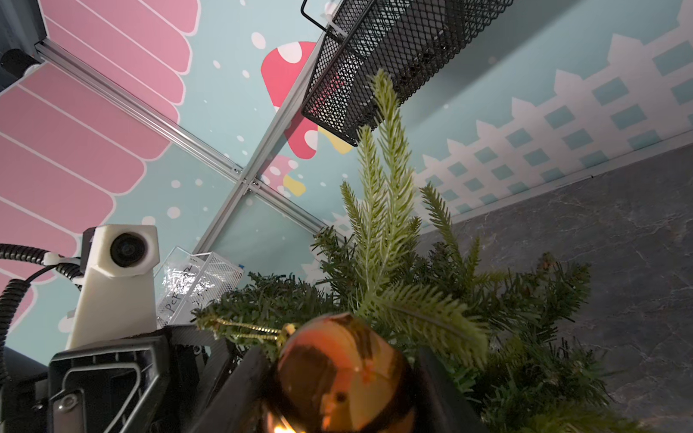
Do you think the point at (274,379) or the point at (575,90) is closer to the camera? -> Looking at the point at (274,379) and the point at (575,90), the camera sits closer to the point at (274,379).
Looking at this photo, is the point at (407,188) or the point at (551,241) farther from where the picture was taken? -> Checking the point at (407,188) against the point at (551,241), the farther from the camera turns out to be the point at (551,241).
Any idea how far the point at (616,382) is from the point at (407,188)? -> As the crow flies, the point at (616,382) to the point at (407,188) is 0.357 metres.
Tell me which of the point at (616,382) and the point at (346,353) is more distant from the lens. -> Of the two, the point at (616,382) and the point at (346,353), the farther is the point at (616,382).
